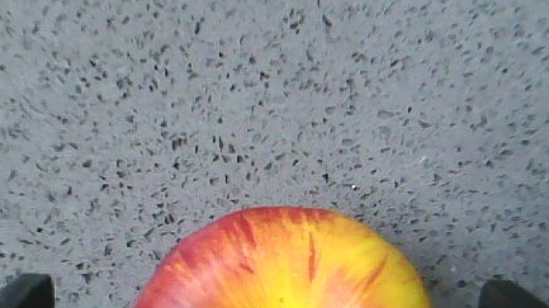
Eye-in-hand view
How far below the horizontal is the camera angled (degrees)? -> 75
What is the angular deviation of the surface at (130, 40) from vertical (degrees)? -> 90
